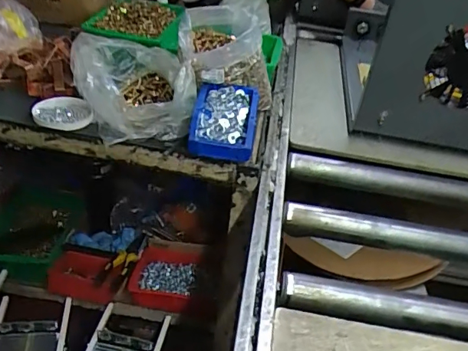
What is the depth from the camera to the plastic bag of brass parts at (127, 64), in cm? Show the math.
Edges: (75, 85), (197, 85)
Actual span across the line of sight ≈ 20.7 cm
Span in the image = 197 - 75 = 122 px
Focal length ≈ 460 px
Depth = focal length × actual span / span in the image = 460 × 20.7 / 122 = 78.0 cm
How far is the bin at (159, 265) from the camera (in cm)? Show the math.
Edges: (169, 245), (152, 308)
Actual span across the line of sight ≈ 14.1 cm
Span in the image = √((169 - 152)² + (308 - 245)²) = 65 px
Depth = focal length × actual span / span in the image = 460 × 14.1 / 65 = 99.8 cm
